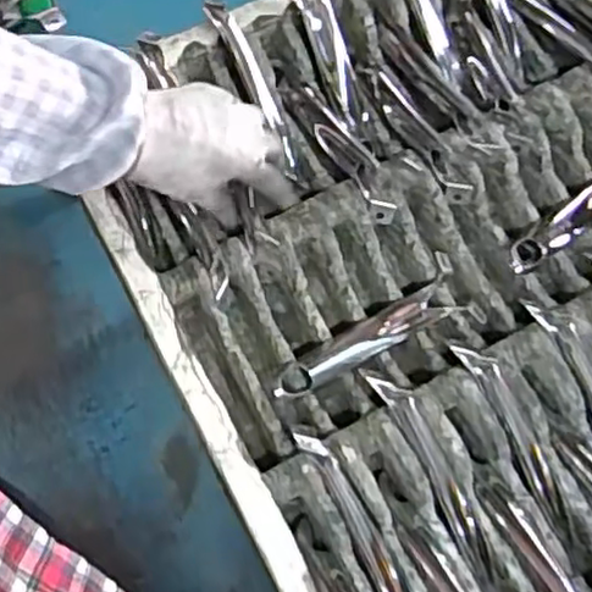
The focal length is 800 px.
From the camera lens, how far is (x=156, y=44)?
0.647 metres

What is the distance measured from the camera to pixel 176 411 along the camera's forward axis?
3.854 ft

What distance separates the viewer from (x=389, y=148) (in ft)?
2.247

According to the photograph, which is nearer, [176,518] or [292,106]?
[292,106]

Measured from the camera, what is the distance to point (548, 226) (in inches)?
26.79

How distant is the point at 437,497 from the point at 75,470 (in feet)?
2.235

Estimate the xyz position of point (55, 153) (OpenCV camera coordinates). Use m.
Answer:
(-0.155, -0.092, 0.498)

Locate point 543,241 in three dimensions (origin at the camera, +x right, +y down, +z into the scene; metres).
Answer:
(0.195, -0.046, 0.665)

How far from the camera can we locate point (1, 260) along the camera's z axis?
1.198 metres

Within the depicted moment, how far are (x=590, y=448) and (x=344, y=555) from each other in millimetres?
198

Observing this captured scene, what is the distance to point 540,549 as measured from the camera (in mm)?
599

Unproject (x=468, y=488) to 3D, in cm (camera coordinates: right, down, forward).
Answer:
(12.0, 13.5, 61.0)

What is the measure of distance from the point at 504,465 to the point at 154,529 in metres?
0.649

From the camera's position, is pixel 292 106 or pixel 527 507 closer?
pixel 527 507

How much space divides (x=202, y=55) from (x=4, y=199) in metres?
0.676

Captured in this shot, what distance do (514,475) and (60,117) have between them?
0.412 metres

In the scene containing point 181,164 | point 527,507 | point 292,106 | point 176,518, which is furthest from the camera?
point 176,518

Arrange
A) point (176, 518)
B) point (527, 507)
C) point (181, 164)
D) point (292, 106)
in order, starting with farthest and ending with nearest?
point (176, 518) > point (292, 106) > point (527, 507) > point (181, 164)

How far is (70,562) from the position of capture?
49.7cm

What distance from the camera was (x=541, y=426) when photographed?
62.0cm

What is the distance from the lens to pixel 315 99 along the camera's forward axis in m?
0.700

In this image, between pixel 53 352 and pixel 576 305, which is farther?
pixel 53 352

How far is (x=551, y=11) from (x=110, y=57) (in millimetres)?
423
